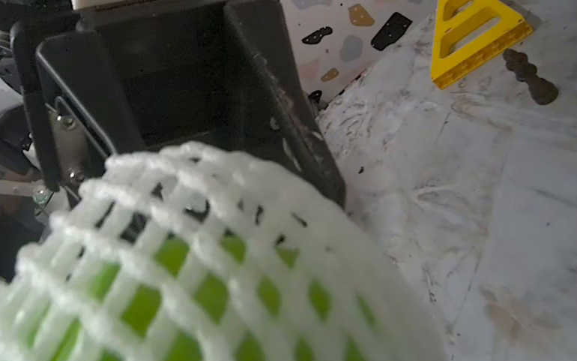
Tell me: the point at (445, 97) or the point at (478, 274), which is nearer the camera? The point at (478, 274) is nearer.
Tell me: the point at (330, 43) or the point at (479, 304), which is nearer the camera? The point at (479, 304) is nearer.
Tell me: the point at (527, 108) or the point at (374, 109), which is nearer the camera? The point at (527, 108) is nearer.
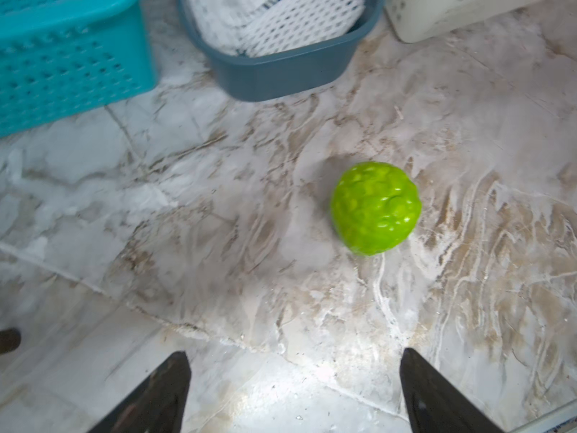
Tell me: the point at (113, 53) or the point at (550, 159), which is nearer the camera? The point at (113, 53) is nearer.
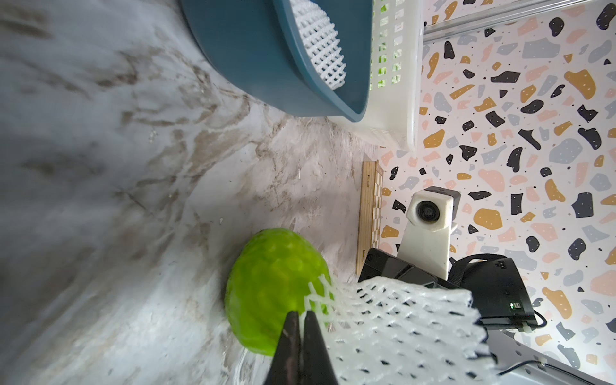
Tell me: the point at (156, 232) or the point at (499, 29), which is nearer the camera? The point at (156, 232) is nearer.
